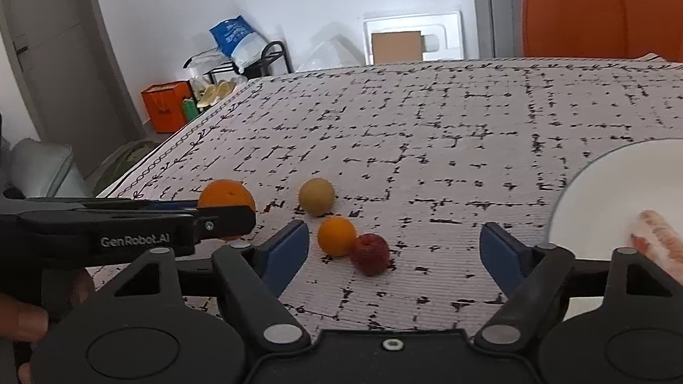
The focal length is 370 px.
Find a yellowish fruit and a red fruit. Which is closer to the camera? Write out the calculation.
Yellowish fruit: pixel (317, 194), depth ≈ 25.6 cm
Red fruit: pixel (370, 255), depth ≈ 20.3 cm
Comparison: 20.3 < 25.6
Closer: red fruit
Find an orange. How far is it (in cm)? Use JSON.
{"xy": [336, 232], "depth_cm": 22.1}
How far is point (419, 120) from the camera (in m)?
0.358
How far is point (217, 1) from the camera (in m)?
1.874
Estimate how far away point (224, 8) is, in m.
1.889
